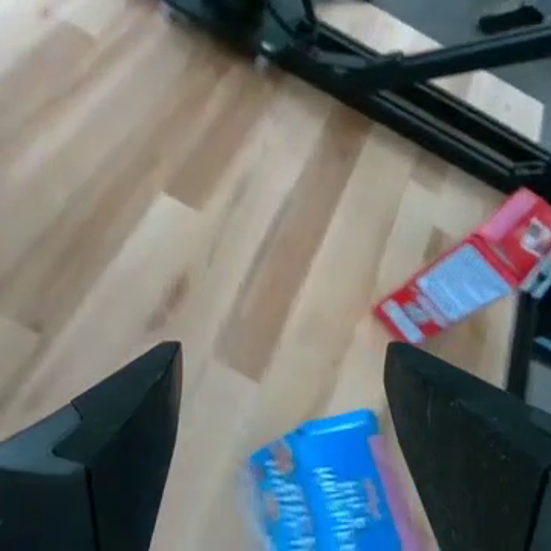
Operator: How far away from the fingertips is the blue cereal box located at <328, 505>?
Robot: 0.117 meters.
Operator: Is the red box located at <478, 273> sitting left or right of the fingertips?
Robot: Right.
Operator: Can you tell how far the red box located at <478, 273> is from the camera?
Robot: 0.302 meters.
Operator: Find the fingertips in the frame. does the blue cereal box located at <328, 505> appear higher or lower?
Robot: Lower.
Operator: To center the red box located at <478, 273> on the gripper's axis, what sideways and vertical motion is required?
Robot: Right by 0.132 meters; down by 0.044 meters.
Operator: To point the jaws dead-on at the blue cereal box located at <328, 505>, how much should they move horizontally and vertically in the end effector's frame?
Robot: Right by 0.023 meters; down by 0.098 meters.
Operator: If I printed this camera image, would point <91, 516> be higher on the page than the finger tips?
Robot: No.
